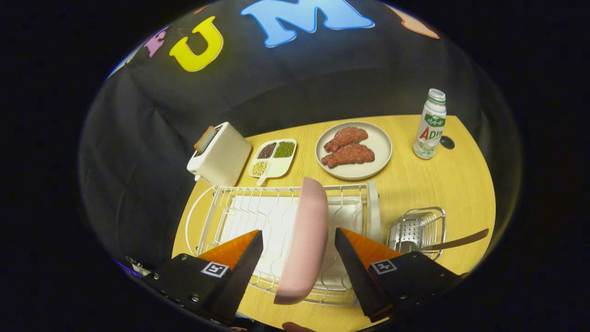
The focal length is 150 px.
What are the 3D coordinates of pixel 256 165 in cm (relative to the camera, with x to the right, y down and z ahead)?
(-14.2, -2.4, 48.8)

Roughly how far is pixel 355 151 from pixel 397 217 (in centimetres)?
20.8

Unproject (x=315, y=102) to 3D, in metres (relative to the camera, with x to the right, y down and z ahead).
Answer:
(0.057, -0.278, 0.476)

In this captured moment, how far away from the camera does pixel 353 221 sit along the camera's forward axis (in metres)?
0.263

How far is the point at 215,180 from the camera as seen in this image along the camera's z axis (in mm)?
423

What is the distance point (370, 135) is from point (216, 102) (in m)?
0.610

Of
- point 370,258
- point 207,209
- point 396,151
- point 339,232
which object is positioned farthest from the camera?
point 207,209

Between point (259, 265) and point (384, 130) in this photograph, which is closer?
point (259, 265)

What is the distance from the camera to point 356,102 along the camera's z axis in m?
0.435

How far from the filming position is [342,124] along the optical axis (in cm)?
43.7

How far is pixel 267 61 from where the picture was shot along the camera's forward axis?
13.76 inches

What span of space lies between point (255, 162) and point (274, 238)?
0.302m

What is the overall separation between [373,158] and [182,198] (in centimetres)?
106.1

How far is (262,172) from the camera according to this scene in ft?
1.488

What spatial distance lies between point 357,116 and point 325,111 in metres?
0.118

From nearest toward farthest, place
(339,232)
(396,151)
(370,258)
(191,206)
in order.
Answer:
(370,258) < (339,232) < (396,151) < (191,206)

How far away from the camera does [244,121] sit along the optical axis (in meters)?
0.599

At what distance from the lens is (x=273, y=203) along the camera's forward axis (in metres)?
0.368

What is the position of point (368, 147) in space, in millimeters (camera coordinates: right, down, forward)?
(188, -76, 371)

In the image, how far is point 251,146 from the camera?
24.09 inches

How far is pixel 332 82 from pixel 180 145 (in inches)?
37.47

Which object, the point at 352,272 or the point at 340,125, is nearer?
the point at 352,272
